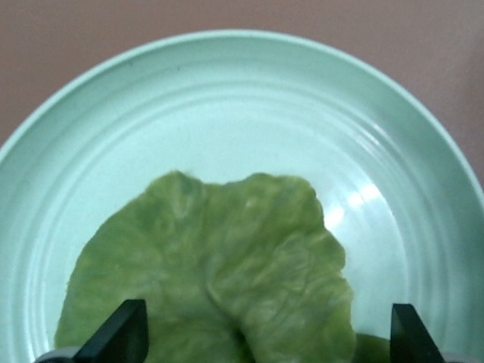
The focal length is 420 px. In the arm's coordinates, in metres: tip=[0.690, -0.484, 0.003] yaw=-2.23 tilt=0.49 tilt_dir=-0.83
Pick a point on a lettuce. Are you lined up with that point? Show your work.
Lettuce: pixel (216, 312)
Where the gripper would land: (269, 323)
Offset right in the image ≈ -0.019 m
Offset up in the image ≈ 0.004 m
Image right, in the arm's axes = (cos(yaw), sin(yaw)) = (cos(-2.23), sin(-2.23)) = (-0.612, -0.790)
Image up, in the arm's axes = (-sin(yaw), cos(yaw)) = (0.790, -0.612)
Move = offset right · image right + offset up · image up = -0.019 · (-0.612, -0.790) + 0.004 · (0.790, -0.612) = (0.015, 0.013) m
Goal = tip + move = (0.690, -0.484) + (0.015, 0.013) = (0.705, -0.471) m
Length of the move = √(0.015² + 0.013²) = 0.01985 m
Lined up (within 0.02 m)? 0.01985 < 0.02, so yes
